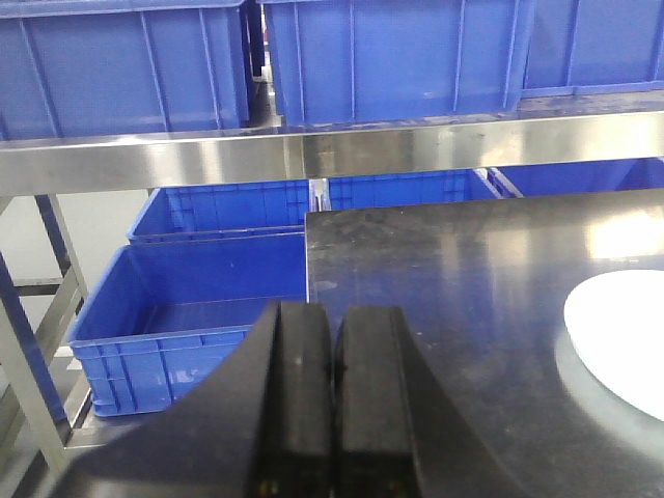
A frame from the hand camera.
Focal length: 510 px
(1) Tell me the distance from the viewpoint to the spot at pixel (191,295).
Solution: 1.202 m.
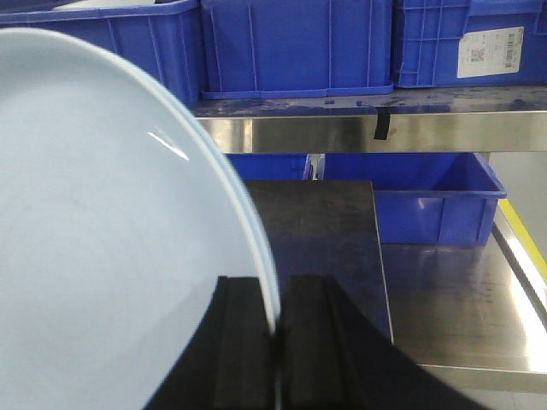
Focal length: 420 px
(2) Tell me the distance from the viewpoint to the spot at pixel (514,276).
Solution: 1.026 m.
